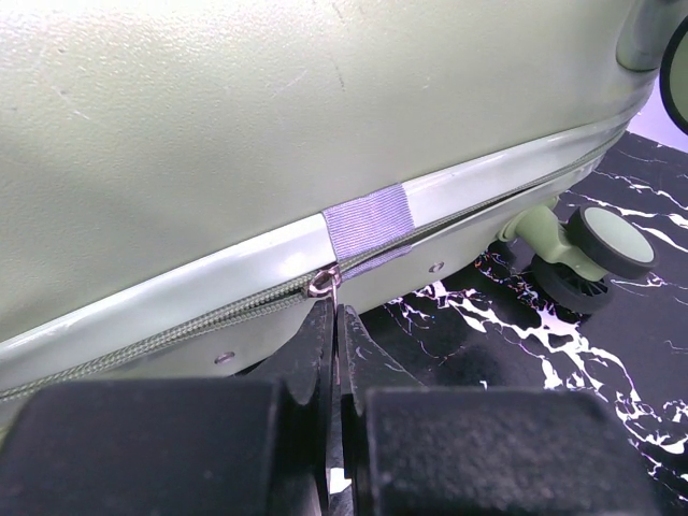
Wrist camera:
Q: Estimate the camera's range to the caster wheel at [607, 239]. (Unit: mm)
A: 238 mm.
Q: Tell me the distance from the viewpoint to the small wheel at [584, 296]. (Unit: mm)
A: 265 mm.
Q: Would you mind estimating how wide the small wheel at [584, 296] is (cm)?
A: 2.3 cm.
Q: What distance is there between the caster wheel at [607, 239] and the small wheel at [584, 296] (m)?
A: 0.044 m.
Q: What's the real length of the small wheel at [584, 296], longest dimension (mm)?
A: 50 mm.
